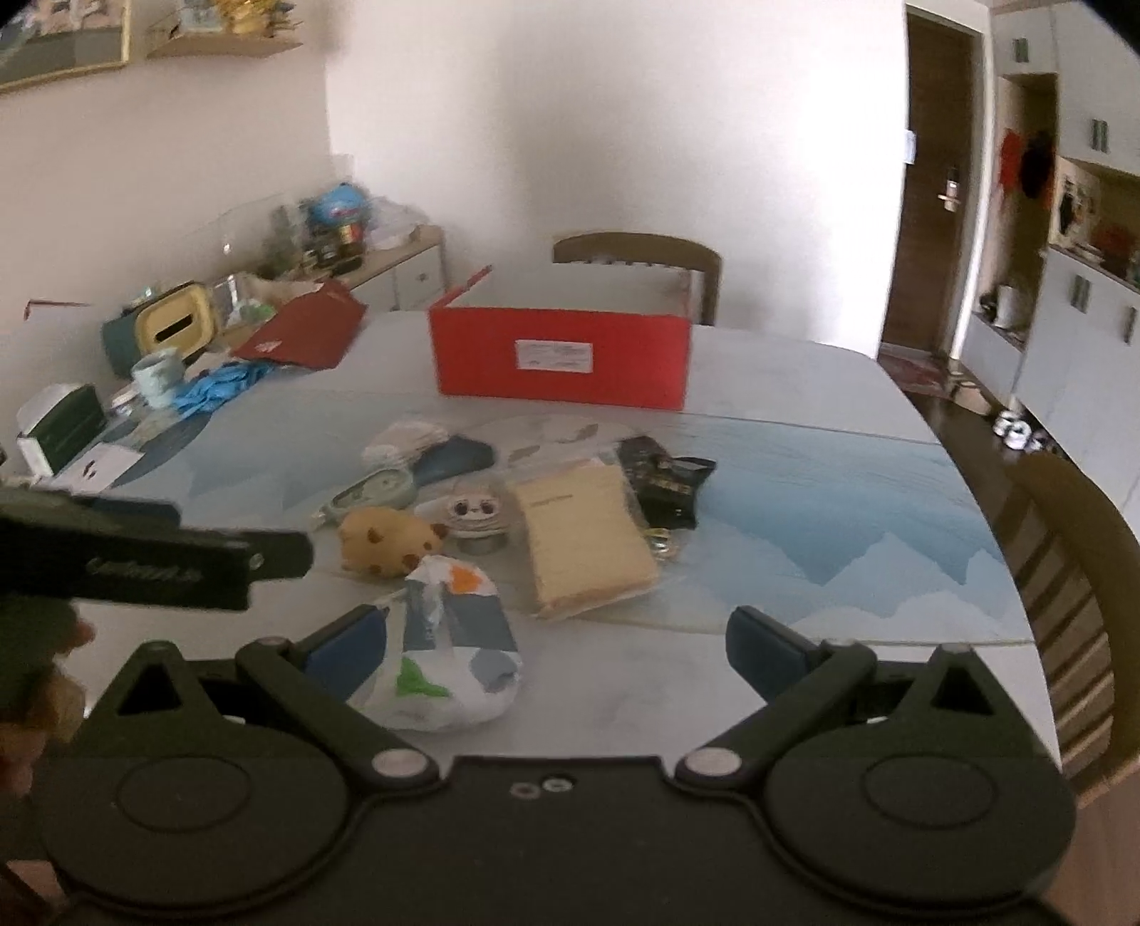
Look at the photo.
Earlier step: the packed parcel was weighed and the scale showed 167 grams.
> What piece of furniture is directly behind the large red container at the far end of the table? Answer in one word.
Chair
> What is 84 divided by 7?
It is 12
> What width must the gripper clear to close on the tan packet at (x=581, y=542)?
Roughly 7.5 cm.
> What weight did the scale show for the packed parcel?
167 grams
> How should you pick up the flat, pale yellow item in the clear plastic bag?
Grip it gently by its edges so the thin plastic doesn't tear or slip.
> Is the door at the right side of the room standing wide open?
No, the brown door is shut.
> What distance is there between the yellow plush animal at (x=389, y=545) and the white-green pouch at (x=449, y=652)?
Roughly 11.4 cm.
